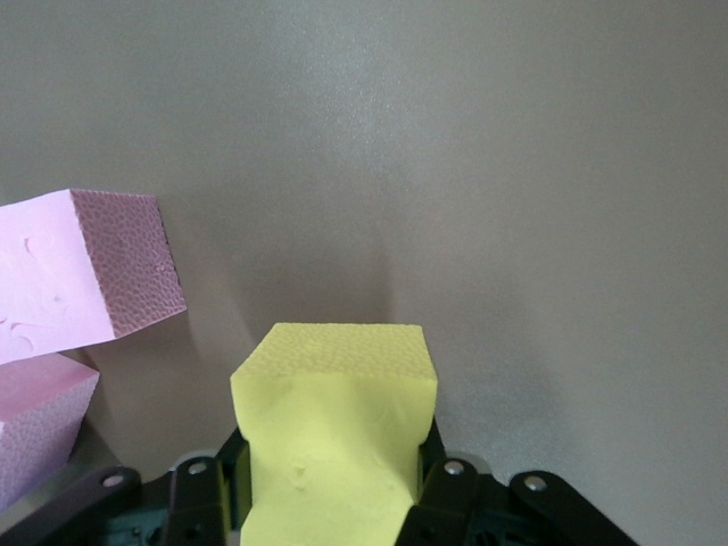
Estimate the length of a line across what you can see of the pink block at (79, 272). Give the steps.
Physical size ≈ 5.9 cm
Opposite edges: (62, 190), (94, 343)
Size in pixels = √((94 − 62)² + (343 − 190)²) = 156 px
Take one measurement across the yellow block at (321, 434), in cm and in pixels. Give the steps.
Physical size ≈ 5.2 cm
Opposite edges: (243, 434), (425, 434)
Size in pixels = 425 − 243 = 182 px
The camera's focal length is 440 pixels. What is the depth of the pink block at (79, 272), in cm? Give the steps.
Depth = focal length × physical size ÷ size in pixels = 440 × 5.9 ÷ 156 = 16.6 cm
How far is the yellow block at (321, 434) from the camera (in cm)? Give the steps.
Depth = focal length × physical size ÷ size in pixels = 440 × 5.2 ÷ 182 = 12.6 cm
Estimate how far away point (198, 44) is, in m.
0.209
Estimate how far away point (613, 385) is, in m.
0.220
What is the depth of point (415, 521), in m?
0.087
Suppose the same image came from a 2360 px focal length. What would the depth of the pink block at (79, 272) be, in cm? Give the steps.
Depth = focal length × physical size ÷ size in pixels = 2360 × 5.9 ÷ 156 = 89.3 cm
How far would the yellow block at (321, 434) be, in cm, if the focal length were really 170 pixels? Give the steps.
Depth = focal length × physical size ÷ size in pixels = 170 × 5.2 ÷ 182 = 4.9 cm
